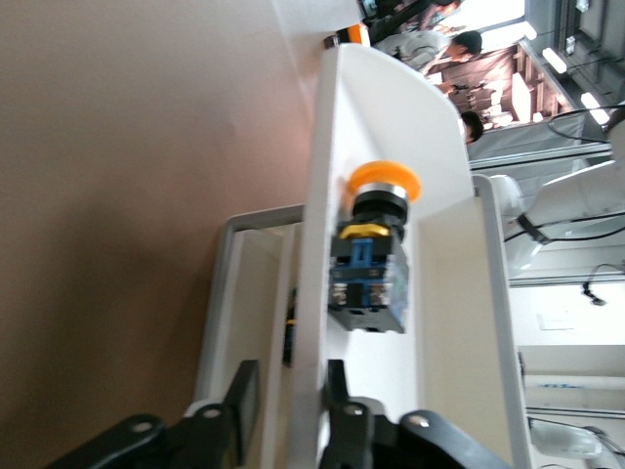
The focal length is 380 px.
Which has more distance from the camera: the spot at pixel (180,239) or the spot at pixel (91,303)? the spot at pixel (180,239)
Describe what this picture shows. A gripper's black fingers reach toward a pale, divided container holding an orange-capped push-button switch, with people and white robot arms in the background.
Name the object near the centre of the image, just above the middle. It is a push-button switch with an orange cap.
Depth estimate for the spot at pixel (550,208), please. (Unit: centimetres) 76cm
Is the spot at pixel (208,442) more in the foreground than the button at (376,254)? yes
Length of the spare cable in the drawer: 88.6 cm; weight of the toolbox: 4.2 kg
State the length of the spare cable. The spare cable is 88.6 cm long.
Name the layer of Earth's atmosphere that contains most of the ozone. The stratosphere.
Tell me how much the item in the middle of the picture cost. The photo can't tell me what it cost.
